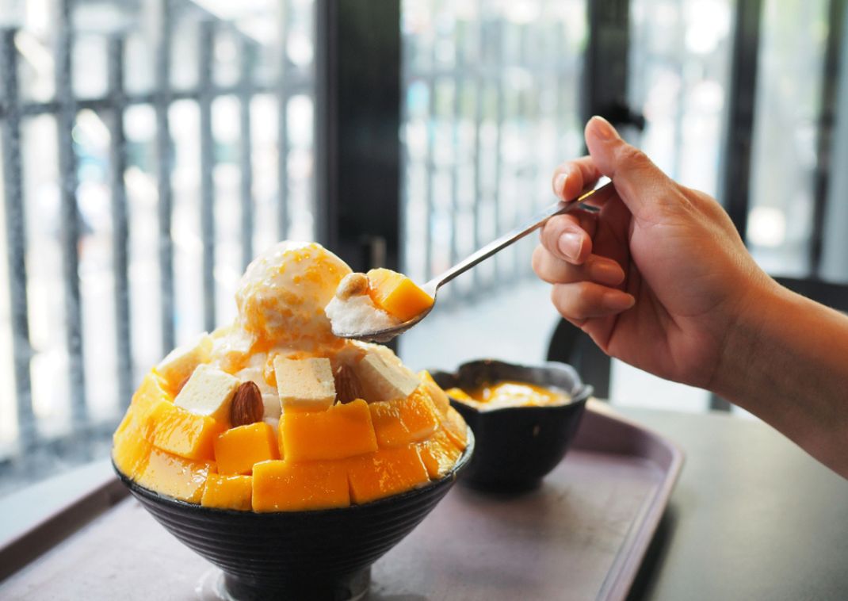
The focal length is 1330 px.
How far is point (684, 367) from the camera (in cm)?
82.1
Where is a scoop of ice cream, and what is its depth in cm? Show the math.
Pixel: (289, 293)
Edge pixels: (255, 336), (325, 249)
Apparent span = sqrt((325 - 255)^2 + (336 - 249)^2) = 112 px
Physical span: about 5.6 cm
Depth = focal length * physical span / apparent span = 1330 * 5.6 / 112 = 66.5 cm
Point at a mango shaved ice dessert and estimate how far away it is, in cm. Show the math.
Pixel: (290, 401)
Edge pixels: (117, 430), (435, 384)
Apparent span = sqrt((435 - 117)^2 + (430 - 384)^2) = 321 px
Physical span: about 15.4 cm
Depth = focal length * physical span / apparent span = 1330 * 15.4 / 321 = 63.8 cm
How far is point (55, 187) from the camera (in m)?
0.92
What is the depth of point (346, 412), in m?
0.63
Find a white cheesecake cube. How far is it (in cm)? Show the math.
Pixel: (208, 393)
Edge pixels: (173, 399), (238, 388)
Apparent span = sqrt((238 - 173)^2 + (399 - 388)^2) = 66 px
Physical span: about 3.1 cm
Depth = focal length * physical span / apparent span = 1330 * 3.1 / 66 = 62.5 cm
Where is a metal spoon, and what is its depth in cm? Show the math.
Pixel: (471, 263)
Edge pixels: (341, 337), (610, 181)
Apparent span = sqrt((610 - 341)^2 + (337 - 181)^2) = 311 px
Physical span: about 17.4 cm
Depth = focal length * physical span / apparent span = 1330 * 17.4 / 311 = 74.4 cm
